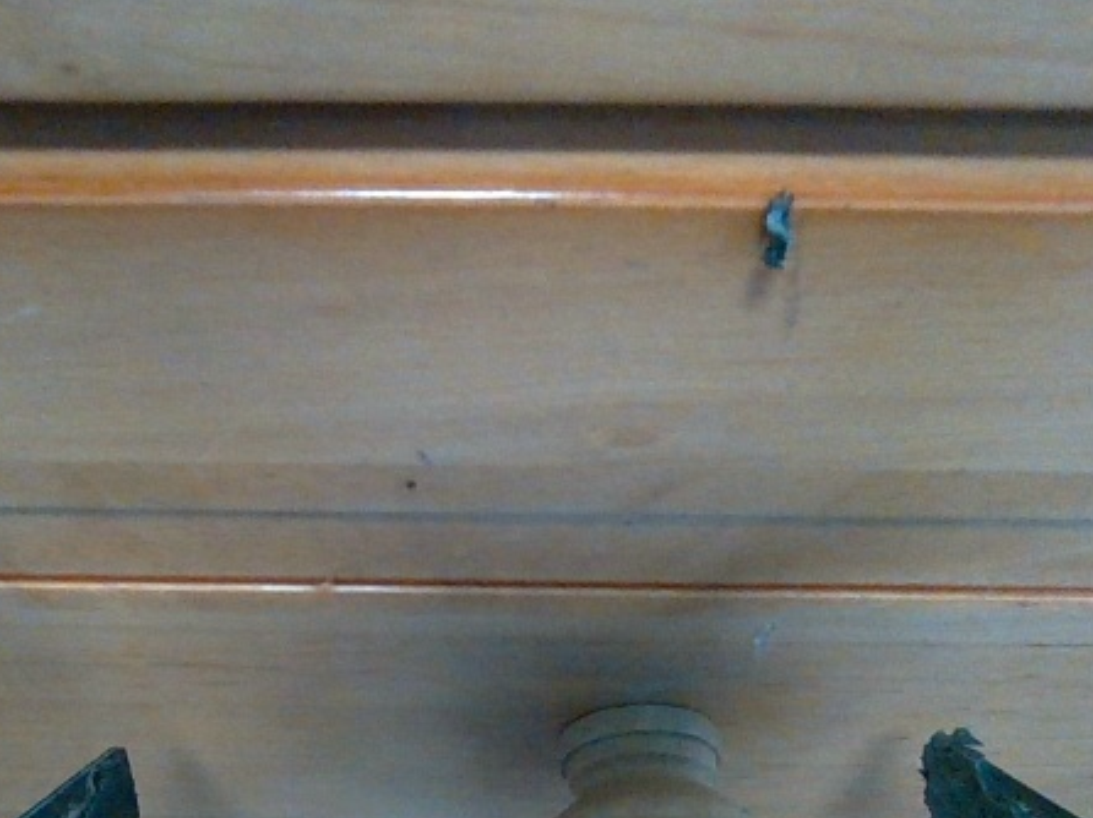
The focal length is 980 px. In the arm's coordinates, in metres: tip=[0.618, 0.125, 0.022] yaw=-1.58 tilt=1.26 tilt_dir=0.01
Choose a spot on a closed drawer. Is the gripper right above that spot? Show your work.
Closed drawer: at (388, 397)
Going straight down, the gripper lands at: (512, 773)
Offset right in the image ≈ -0.009 m
Offset up in the image ≈ 0.004 m
Image right, in the arm's axes = (cos(yaw), sin(yaw)) = (cos(-1.58), sin(-1.58)) = (-0.009, -1.000)
Image up, in the arm's axes = (-sin(yaw), cos(yaw)) = (1.000, -0.009)
Move = offset right × image right + offset up × image up = -0.009 × (-0.009, -1.000) + 0.004 × (1.000, -0.009) = (0.004, 0.009) m
Target = tip + move = (0.618, 0.125) + (0.004, 0.009) = (0.622, 0.134) m
Length of the move = √(0.004² + 0.009²) = 0.010 m
Lined up (within 0.02 m)? 0.010 < 0.02, so yes
